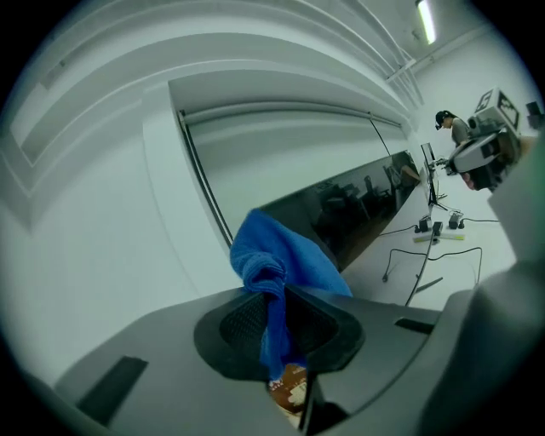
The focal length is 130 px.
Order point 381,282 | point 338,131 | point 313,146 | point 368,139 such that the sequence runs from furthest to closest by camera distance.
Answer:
point 368,139 → point 338,131 → point 313,146 → point 381,282

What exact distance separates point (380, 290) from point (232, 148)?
885 mm

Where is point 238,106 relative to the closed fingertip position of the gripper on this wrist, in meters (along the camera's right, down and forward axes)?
(-0.181, -0.613, 0.387)

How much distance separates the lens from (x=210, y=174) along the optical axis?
0.469m

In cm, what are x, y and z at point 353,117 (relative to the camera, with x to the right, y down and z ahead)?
(75.1, -96.4, 90.9)

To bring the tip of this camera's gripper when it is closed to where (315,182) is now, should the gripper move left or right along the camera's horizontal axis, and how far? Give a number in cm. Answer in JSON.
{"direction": "right", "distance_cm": 20.5}

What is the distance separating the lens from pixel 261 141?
558 millimetres

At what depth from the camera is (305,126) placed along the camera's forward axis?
0.668 meters

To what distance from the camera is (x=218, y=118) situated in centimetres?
49.6

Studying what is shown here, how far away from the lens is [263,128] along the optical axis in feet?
1.869

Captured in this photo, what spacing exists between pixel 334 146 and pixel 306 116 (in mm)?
271

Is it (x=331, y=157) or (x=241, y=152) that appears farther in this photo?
(x=331, y=157)

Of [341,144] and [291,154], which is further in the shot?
[341,144]

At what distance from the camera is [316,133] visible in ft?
2.267

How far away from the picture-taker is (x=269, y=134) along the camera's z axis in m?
0.576

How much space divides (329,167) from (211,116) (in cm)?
67.7

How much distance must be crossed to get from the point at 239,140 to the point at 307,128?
0.437 metres

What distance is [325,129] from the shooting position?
729 mm

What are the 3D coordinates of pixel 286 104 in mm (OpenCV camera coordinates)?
(72, -676, 600)

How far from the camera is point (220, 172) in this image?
0.484m

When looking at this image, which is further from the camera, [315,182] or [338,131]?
[338,131]

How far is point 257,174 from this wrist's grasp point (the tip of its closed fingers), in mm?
500

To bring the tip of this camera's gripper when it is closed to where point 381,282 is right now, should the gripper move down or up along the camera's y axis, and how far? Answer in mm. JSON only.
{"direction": "down", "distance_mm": 227}

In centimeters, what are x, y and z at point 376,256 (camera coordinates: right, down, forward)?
(60.5, 21.8, 62.6)

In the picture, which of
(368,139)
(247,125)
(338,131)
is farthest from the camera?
(368,139)

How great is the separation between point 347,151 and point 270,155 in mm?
607
